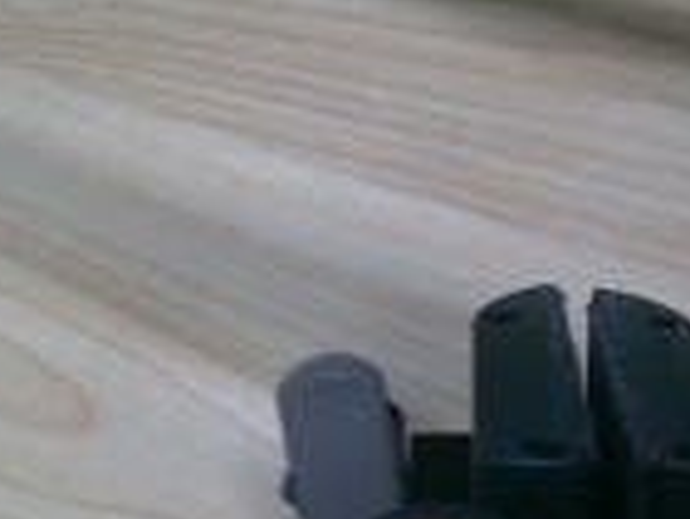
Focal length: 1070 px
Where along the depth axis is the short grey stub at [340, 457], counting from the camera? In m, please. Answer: Around 0.096 metres.
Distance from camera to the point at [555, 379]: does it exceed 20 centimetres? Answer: No.
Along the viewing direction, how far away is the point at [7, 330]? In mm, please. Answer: Around 148 millimetres.
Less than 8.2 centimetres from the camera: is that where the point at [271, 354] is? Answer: No.
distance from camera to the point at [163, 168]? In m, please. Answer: Around 0.161 metres.
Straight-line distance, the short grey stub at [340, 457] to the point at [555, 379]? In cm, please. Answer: Around 2.2 centimetres.
